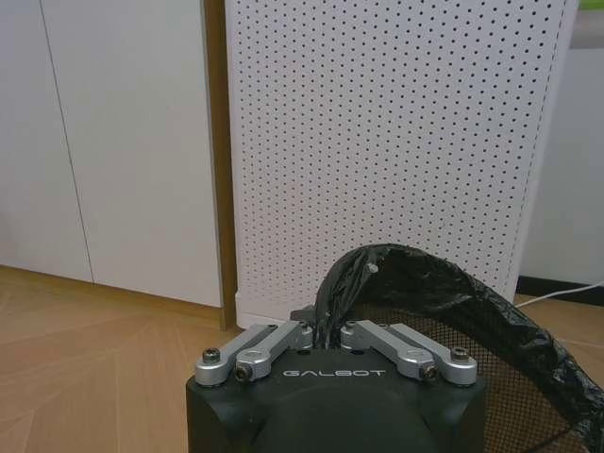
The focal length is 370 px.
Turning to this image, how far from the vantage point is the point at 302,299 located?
789 mm

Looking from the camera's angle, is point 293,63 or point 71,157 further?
point 71,157

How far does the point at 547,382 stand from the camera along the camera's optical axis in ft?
0.86

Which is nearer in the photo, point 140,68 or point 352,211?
point 352,211

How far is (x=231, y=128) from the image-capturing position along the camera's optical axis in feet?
2.38

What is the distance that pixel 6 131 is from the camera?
3.111 feet

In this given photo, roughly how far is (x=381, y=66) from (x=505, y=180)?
272mm

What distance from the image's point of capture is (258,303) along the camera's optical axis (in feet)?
2.72

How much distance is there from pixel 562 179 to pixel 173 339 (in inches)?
44.23

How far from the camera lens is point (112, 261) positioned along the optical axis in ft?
3.19

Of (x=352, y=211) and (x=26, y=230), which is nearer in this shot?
(x=352, y=211)

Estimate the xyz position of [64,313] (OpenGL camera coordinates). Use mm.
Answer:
(-652, -220, -1006)

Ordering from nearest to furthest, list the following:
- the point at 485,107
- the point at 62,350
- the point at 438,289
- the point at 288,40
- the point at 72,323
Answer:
the point at 438,289, the point at 485,107, the point at 288,40, the point at 62,350, the point at 72,323

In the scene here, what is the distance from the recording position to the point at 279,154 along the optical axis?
704mm

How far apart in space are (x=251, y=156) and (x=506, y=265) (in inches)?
19.81

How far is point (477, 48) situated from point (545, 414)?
50.8cm

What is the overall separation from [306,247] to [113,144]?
515 millimetres

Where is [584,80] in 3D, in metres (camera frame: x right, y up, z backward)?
(0.718, 0.390, -0.941)

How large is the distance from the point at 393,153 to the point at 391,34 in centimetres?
18.6

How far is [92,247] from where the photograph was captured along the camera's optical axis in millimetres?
981

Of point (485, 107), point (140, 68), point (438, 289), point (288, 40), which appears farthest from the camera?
point (140, 68)

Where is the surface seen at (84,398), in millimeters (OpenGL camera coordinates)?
(-430, -325, -724)

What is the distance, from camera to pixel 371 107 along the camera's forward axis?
62.6cm
